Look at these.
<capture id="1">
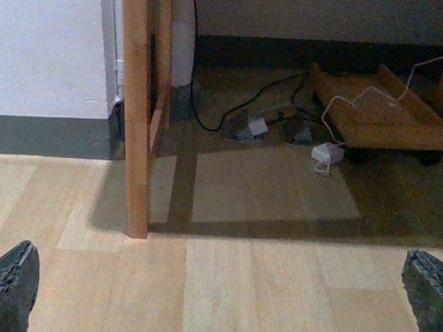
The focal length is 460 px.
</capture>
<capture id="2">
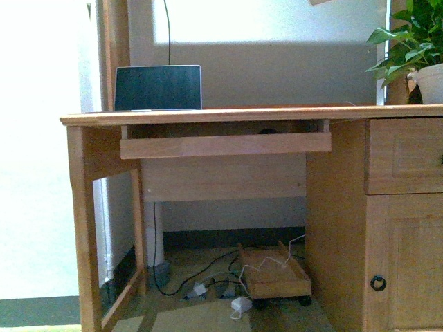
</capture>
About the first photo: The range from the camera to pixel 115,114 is 1220 millimetres.
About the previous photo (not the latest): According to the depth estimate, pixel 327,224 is 953 millimetres from the camera.
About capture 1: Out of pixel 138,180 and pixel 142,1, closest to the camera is pixel 142,1.
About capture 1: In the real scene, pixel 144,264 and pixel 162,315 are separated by 117 millimetres, point to point.
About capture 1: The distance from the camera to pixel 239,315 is 734 millimetres.
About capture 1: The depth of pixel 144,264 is 811 millimetres.
